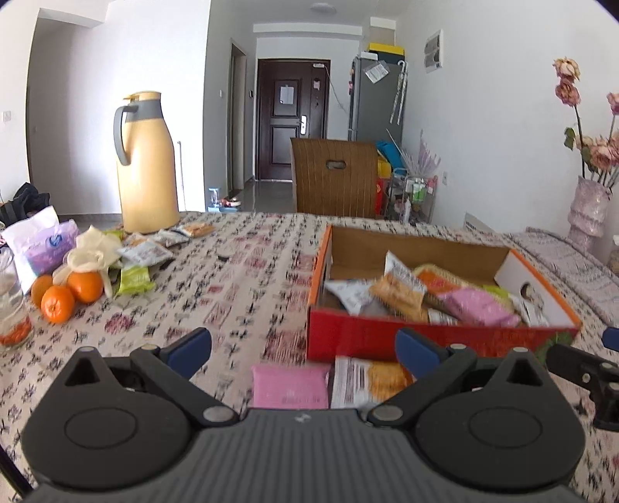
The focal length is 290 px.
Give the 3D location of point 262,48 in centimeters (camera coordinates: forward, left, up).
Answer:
(364.2, 65.0, 331.9)

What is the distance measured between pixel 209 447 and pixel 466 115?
6.267ft

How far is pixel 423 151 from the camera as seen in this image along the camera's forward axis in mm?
2155

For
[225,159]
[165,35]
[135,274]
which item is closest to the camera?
[135,274]

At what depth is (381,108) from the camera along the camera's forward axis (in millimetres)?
2623

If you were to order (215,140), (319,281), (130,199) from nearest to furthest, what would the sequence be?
(319,281), (130,199), (215,140)

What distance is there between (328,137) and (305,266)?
14.232 feet

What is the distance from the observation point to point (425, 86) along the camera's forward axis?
6.467 feet

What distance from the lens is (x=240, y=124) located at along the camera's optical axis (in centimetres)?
357.1

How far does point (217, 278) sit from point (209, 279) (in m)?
0.013

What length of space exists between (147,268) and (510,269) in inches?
22.58

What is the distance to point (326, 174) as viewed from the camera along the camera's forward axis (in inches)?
45.49

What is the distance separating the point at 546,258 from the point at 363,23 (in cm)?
420.0

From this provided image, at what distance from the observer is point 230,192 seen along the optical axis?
3.678 meters

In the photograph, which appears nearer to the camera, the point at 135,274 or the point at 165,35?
the point at 135,274

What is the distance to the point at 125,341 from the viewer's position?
0.272 metres

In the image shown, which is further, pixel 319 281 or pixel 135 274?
pixel 135 274

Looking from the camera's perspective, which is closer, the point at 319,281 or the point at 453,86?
the point at 319,281

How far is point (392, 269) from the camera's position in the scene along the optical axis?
0.977 feet

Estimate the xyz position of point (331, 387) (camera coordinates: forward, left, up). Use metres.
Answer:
(0.242, -0.025, -0.116)

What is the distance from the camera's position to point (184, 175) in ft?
8.357

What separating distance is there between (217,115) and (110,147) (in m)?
1.211

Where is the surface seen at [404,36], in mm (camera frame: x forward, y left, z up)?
(2322, -1087, 2418)
